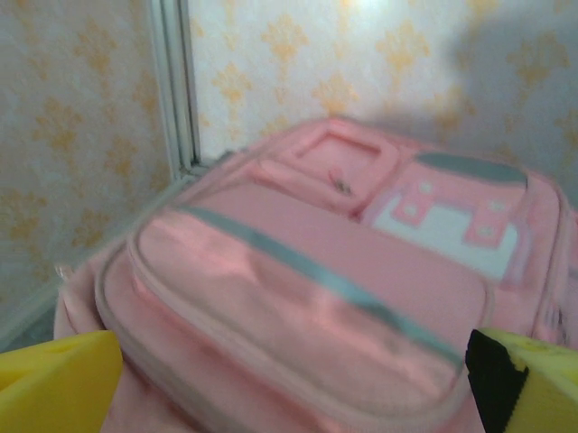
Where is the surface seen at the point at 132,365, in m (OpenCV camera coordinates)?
(-0.083, 0.081, 0.193)

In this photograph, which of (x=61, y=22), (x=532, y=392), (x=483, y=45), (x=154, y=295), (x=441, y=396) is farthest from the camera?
(x=483, y=45)

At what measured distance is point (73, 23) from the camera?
1.099 feet

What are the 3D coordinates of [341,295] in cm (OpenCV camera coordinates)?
(3.0, 4.1, 18.7)

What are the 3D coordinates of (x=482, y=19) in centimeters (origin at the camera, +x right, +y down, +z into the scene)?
(21.2, -21.3, 37.7)

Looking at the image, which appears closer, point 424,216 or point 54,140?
point 424,216

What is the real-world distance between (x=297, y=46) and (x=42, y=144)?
1.002ft

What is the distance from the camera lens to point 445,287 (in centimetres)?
21.6

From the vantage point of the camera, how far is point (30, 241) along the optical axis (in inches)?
12.94

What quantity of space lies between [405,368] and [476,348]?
0.256ft

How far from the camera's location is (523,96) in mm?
402

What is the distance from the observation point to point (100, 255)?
0.824 ft

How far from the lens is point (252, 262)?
21.0cm

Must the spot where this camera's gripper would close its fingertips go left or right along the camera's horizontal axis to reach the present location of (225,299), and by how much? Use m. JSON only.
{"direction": "left", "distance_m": 0.033}

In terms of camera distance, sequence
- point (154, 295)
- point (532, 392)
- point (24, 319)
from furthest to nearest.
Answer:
point (24, 319), point (154, 295), point (532, 392)

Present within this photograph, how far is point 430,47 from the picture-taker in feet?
1.32

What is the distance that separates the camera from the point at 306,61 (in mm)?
450

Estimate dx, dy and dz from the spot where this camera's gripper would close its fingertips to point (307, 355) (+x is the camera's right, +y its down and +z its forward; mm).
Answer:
(9, 28, 68)

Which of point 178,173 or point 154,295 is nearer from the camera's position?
point 154,295

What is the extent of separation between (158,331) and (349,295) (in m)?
0.11

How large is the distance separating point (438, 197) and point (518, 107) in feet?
0.66

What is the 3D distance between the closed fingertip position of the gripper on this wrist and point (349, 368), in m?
0.08

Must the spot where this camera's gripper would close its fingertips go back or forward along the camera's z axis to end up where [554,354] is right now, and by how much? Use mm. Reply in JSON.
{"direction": "back", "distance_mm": 21}

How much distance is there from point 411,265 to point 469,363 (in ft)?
0.47

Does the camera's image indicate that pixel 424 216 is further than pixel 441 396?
Yes

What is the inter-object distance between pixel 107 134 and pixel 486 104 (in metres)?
0.44

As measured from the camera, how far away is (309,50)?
1.451 ft
